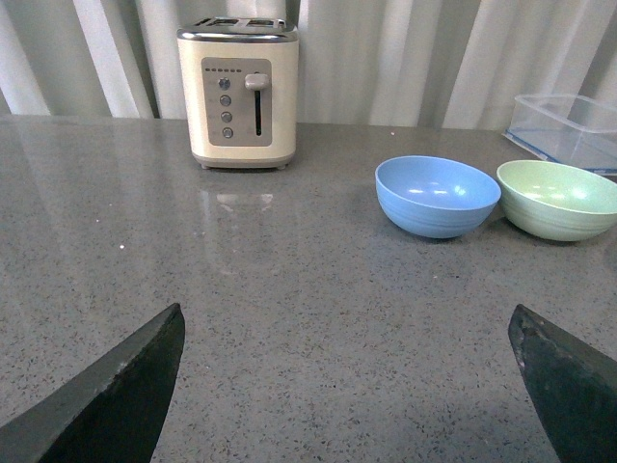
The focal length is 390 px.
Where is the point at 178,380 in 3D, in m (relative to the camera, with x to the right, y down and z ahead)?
(-0.089, 0.098, 0.262)

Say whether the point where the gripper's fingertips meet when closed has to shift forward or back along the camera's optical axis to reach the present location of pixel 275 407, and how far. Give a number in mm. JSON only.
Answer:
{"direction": "forward", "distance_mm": 147}

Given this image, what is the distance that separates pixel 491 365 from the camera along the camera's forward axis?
0.285m

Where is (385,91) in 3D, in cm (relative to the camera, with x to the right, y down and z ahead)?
(14.9, -28.3, 74.4)

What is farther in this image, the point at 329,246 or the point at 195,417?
the point at 329,246

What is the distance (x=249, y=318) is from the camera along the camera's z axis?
0.313 metres

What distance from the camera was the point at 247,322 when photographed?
12.21 inches

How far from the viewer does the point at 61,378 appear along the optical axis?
10.17 inches

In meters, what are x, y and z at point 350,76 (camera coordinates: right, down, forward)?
(0.082, -0.312, 0.746)

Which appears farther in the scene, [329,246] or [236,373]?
[329,246]

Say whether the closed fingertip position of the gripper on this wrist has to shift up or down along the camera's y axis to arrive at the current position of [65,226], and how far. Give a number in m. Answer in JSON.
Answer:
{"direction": "up", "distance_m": 0.033}

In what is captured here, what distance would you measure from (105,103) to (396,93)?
57.8 centimetres

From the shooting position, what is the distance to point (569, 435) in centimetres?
8.2

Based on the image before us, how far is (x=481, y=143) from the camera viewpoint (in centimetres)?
71.8

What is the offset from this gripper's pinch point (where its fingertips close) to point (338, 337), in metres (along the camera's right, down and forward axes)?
(0.015, 0.057, 0.200)

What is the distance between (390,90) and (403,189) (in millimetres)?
350

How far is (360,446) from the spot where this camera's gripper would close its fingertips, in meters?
0.167

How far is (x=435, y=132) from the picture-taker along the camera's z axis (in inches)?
30.14

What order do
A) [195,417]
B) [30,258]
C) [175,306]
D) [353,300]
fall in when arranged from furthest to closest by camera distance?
[30,258], [353,300], [195,417], [175,306]

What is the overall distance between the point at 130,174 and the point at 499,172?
0.487 meters

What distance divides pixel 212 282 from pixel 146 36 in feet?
1.853

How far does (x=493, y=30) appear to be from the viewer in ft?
2.253

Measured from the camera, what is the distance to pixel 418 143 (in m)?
0.703

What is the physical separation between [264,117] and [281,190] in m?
0.098

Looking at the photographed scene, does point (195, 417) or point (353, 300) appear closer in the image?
point (195, 417)

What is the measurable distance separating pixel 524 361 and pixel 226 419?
7.80 inches

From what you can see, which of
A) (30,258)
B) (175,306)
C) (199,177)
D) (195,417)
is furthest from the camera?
(199,177)
